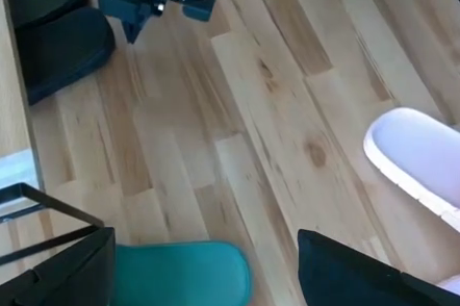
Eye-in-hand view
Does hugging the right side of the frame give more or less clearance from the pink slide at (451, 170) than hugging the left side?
Less.
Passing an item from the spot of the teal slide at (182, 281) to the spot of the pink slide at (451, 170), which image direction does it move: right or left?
Right.
